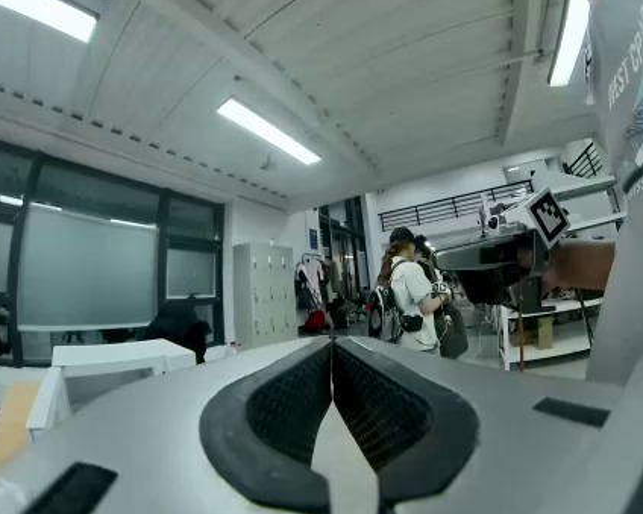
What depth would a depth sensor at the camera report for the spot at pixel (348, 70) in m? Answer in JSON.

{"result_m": 1.54}

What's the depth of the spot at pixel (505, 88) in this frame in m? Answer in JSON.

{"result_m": 1.58}

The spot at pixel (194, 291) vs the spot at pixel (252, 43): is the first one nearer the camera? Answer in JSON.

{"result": false}

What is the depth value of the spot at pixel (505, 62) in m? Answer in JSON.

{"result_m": 1.10}

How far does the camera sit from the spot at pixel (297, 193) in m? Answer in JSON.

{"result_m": 4.25}

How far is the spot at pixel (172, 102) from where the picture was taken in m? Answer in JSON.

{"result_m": 1.66}

